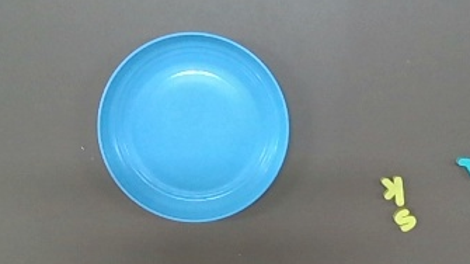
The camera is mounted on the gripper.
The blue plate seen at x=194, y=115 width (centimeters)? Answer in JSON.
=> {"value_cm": 19.6}
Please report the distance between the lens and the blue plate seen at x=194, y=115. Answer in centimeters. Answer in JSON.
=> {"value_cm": 58.1}
